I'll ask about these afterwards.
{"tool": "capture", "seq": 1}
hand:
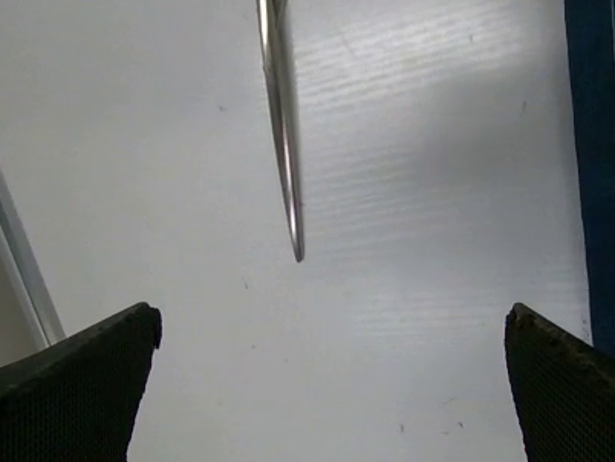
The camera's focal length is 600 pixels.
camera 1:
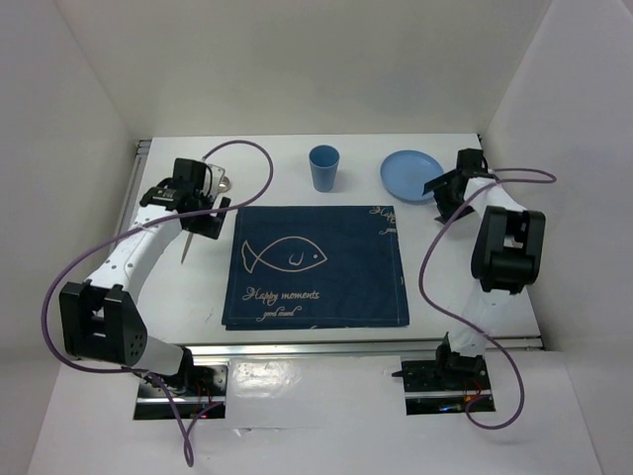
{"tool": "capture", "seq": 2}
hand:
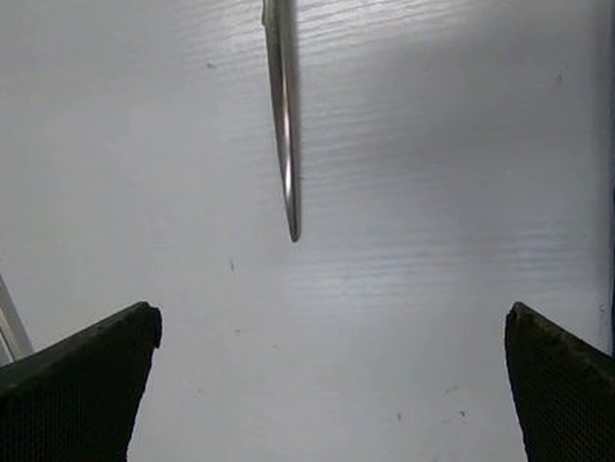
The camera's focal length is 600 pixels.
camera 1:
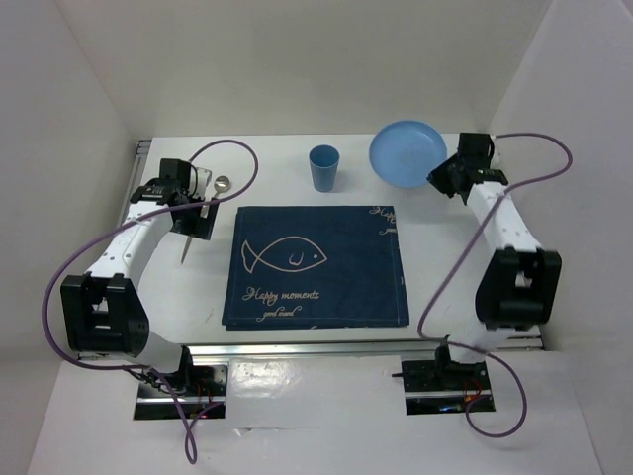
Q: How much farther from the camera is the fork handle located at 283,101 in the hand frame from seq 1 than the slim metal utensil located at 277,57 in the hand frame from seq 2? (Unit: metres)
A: 0.037
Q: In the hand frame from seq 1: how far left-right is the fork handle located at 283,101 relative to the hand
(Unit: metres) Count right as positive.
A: -0.026
